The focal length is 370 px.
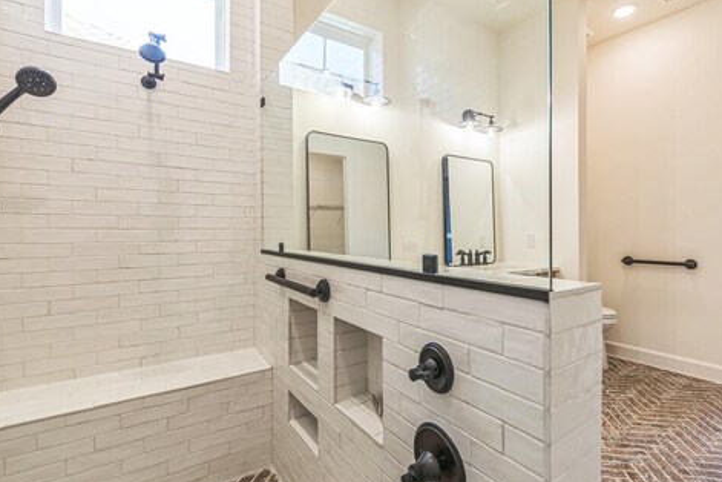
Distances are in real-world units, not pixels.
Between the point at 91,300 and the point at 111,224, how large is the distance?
400 millimetres

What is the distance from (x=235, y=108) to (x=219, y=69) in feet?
0.80

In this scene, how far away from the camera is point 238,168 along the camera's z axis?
240cm

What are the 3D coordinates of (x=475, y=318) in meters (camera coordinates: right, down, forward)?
(0.28, 0.18, 0.90)

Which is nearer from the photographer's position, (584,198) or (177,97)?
(177,97)

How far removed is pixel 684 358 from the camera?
296cm

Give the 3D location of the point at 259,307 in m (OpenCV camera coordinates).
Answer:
(-0.63, 0.41, 2.45)

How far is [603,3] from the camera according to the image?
2.80 meters

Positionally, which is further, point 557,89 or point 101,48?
point 557,89

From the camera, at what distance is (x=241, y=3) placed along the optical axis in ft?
7.70

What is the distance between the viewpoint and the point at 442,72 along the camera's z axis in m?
2.05

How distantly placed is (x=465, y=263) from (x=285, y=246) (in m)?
1.12

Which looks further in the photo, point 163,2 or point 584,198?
point 584,198

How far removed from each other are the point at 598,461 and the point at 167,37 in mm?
2771

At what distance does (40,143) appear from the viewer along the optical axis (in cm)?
190

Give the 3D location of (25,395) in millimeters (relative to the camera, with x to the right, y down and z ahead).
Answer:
(-1555, 707, 1921)

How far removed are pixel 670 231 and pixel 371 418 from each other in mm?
3151

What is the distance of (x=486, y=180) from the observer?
2.01 m

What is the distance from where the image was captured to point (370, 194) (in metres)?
2.10

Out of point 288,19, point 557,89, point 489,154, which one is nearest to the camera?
point 489,154

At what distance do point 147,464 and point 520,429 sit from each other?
1.87m

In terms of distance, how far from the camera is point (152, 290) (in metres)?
2.22

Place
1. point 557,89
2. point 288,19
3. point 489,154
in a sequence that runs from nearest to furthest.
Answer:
point 489,154, point 288,19, point 557,89
